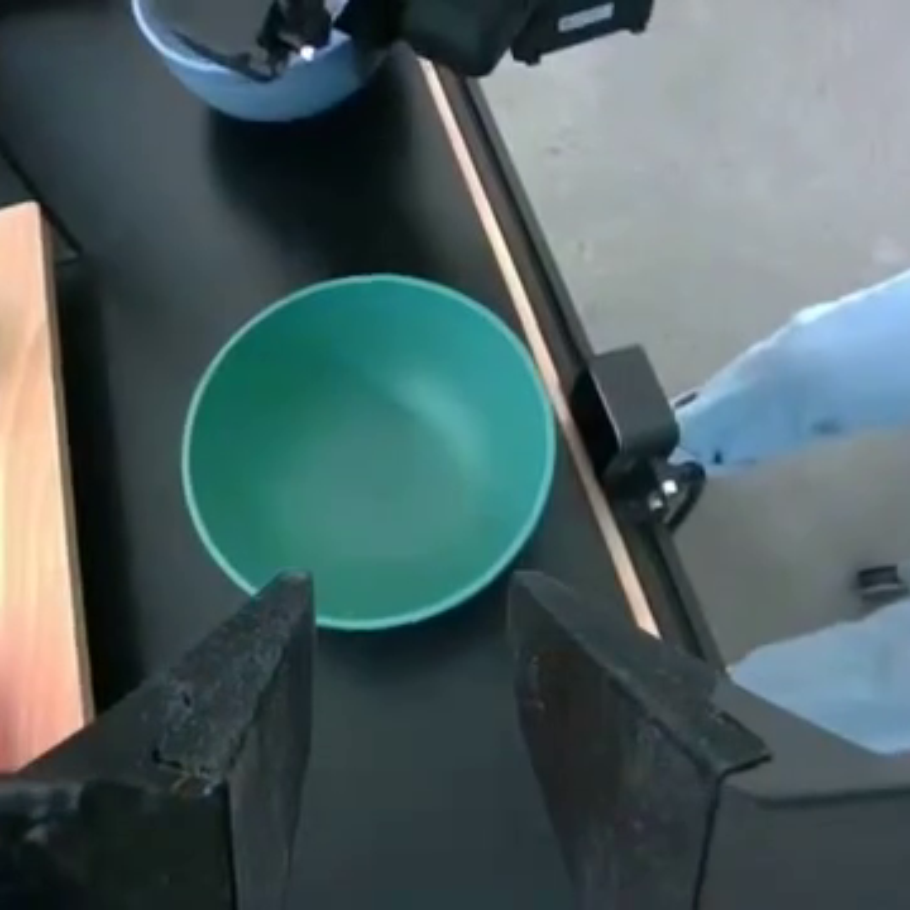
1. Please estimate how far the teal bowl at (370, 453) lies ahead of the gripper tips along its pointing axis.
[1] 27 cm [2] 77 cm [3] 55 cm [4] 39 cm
1
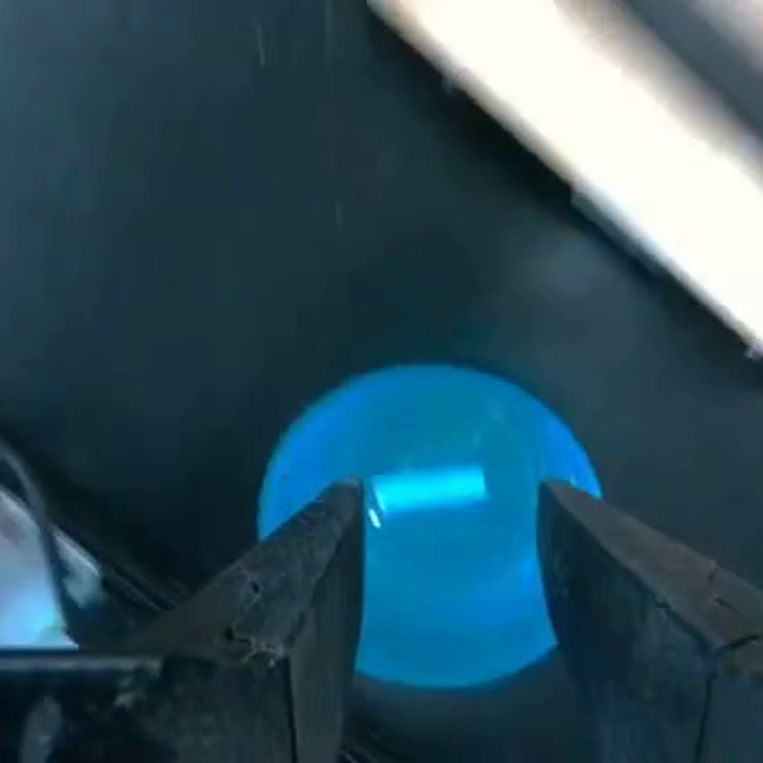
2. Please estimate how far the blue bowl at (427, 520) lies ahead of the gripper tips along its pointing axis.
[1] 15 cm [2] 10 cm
1
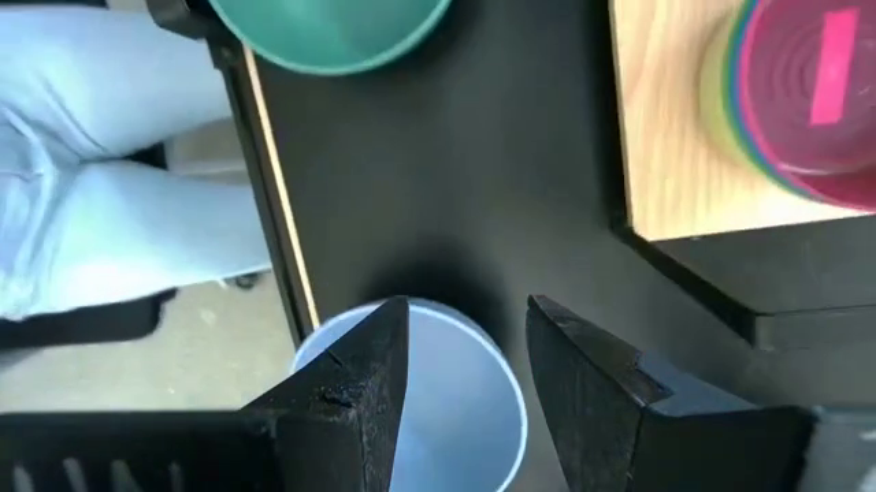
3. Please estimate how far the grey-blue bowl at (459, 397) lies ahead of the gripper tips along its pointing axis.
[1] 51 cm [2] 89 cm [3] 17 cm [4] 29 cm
3
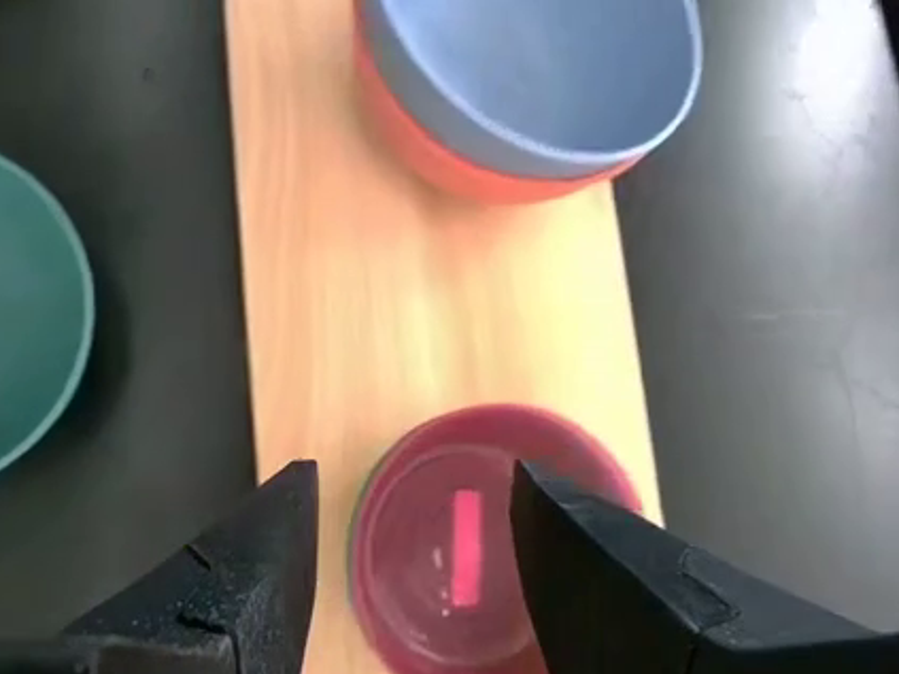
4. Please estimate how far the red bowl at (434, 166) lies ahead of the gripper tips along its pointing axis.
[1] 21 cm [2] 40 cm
1
